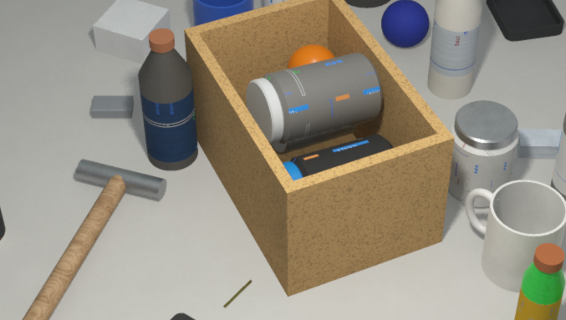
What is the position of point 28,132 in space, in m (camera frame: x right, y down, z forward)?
(-0.330, -0.036, 1.585)

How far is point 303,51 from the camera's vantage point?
1480 mm

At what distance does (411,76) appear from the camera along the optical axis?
165.8cm

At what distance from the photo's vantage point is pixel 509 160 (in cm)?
143.5

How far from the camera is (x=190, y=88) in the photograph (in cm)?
146.3

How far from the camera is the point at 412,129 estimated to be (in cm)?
139.0

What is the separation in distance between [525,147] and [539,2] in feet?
1.078

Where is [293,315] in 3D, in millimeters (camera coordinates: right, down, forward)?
(11, 174, 1368)

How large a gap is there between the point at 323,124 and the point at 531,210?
0.261 metres

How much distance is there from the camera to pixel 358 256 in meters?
1.392

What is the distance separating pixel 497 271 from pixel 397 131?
200 millimetres

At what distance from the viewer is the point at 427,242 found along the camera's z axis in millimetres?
1433

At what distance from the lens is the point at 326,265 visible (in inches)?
54.26

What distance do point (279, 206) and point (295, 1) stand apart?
31.3 centimetres

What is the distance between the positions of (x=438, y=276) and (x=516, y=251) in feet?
0.348

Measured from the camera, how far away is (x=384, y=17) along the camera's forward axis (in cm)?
167.3

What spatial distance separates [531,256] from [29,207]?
23.72 inches

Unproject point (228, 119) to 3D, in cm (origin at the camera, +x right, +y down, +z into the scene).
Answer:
(-6.2, -4.6, 139.6)
